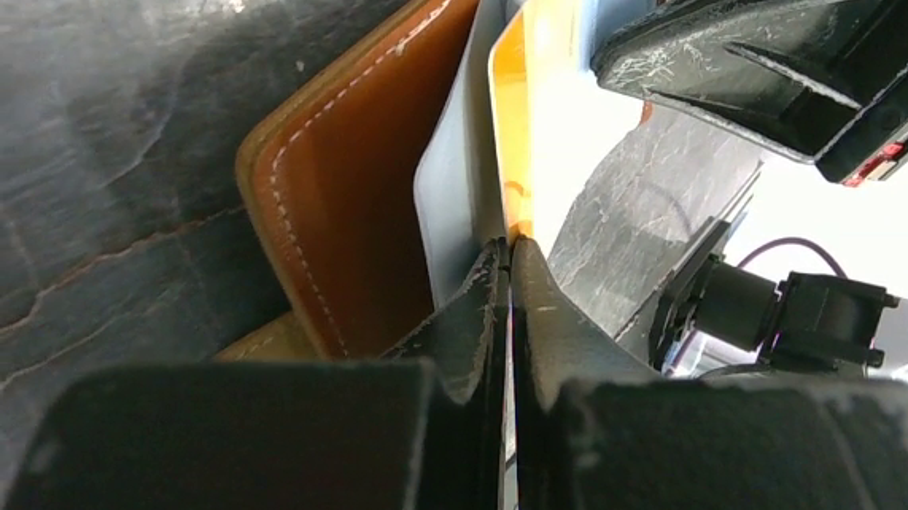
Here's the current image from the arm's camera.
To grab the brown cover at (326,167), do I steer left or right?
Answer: left
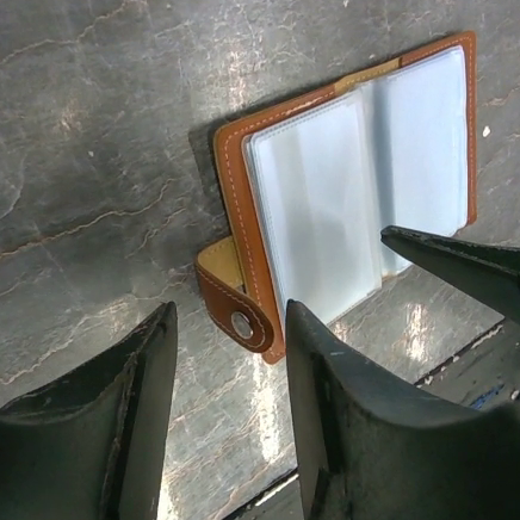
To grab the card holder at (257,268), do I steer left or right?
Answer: right
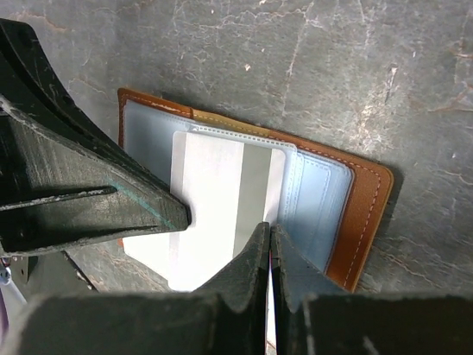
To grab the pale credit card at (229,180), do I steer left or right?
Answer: left
